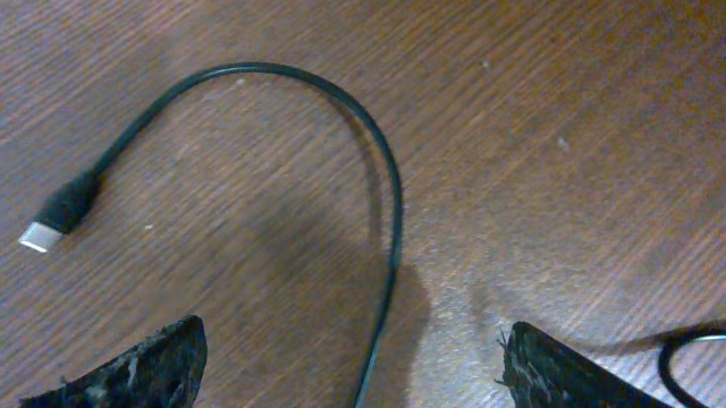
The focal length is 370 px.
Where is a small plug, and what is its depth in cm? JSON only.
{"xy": [66, 207], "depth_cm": 13.1}
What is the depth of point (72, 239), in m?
0.13
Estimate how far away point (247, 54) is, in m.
0.15
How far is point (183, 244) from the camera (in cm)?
13.1
